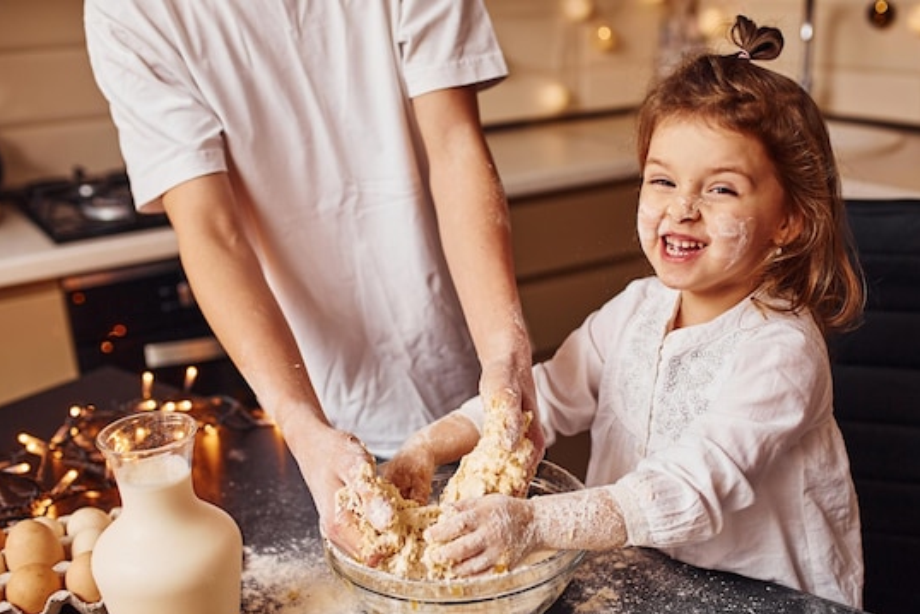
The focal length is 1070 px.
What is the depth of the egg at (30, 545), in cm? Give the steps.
Edge pixels: (3, 550), (64, 550)
Physical span ≈ 6.1 cm
Apparent span = 64 - 3 = 61 px
Depth = focal length × physical span / apparent span = 1070 × 6.1 / 61 = 107.0 cm
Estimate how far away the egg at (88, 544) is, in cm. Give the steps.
Edge pixels: (91, 527), (74, 558)
Physical span ≈ 3.6 cm
Apparent span = √((91 - 74)² + (558 - 527)²) = 35 px
Depth = focal length × physical span / apparent span = 1070 × 3.6 / 35 = 110.1 cm
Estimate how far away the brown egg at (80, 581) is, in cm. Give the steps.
Edge pixels: (82, 553), (92, 603)
Physical span ≈ 4.8 cm
Apparent span = √((92 - 82)² + (603 - 553)²) = 51 px
Depth = focal length × physical span / apparent span = 1070 × 4.8 / 51 = 100.7 cm
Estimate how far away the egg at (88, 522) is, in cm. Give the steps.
Edge pixels: (65, 524), (111, 516)
Physical span ≈ 4.9 cm
Apparent span = √((111 - 65)² + (524 - 516)²) = 47 px
Depth = focal length × physical span / apparent span = 1070 × 4.9 / 47 = 111.6 cm
